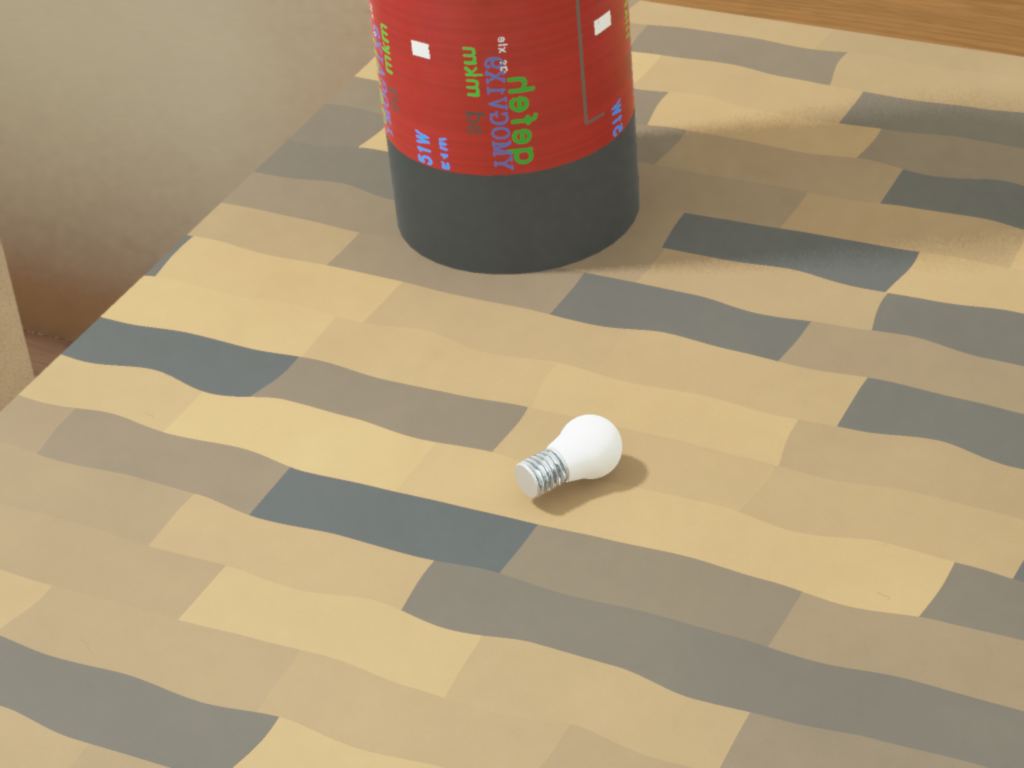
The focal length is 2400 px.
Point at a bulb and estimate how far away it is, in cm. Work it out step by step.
Pixel: (572, 456)
Opposite edges: (515, 470), (620, 437)
Apparent size = √((620 − 515)² + (470 − 437)²) = 110 px
Real size ≈ 3.4 cm
Distance from the camera = focal length × real size ÷ apparent size = 2400 × 3.4 ÷ 110 = 74.2 cm
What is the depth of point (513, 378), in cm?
78.0
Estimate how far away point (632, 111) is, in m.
0.833
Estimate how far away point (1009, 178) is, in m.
0.855
